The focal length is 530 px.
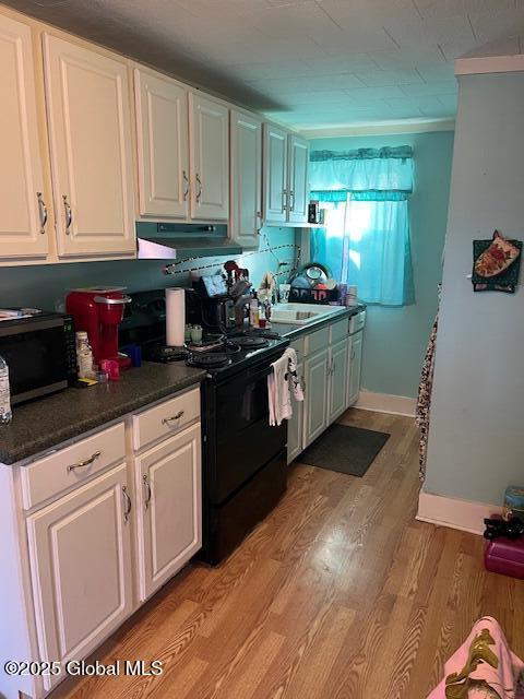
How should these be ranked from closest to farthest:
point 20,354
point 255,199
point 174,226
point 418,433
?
1. point 20,354
2. point 174,226
3. point 255,199
4. point 418,433

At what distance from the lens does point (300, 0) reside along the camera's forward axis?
180 cm

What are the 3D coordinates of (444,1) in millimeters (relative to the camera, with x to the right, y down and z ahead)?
(628, -1194, 1807)

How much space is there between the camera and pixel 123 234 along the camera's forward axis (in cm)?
216

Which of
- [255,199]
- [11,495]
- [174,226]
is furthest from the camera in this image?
[255,199]

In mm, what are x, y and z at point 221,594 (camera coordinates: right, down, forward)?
(-175, 1049, 2250)

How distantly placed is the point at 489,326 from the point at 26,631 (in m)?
2.28

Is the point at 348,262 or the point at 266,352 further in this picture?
the point at 348,262

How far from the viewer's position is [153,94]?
7.25ft

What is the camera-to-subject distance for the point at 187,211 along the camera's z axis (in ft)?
8.25

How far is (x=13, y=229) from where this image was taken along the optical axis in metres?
1.68

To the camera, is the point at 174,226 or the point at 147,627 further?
the point at 174,226

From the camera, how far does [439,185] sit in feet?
13.2

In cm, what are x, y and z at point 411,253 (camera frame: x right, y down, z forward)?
(119, -76, 420)

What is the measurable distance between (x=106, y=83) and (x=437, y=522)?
8.55 feet

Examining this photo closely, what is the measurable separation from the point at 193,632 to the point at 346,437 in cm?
218

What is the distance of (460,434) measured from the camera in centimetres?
273

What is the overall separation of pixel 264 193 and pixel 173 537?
210 cm

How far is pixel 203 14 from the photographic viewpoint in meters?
1.94

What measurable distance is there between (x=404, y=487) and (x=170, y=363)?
1727 millimetres

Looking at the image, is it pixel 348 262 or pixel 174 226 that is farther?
pixel 348 262

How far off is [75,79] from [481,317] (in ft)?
6.71

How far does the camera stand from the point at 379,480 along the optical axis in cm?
331
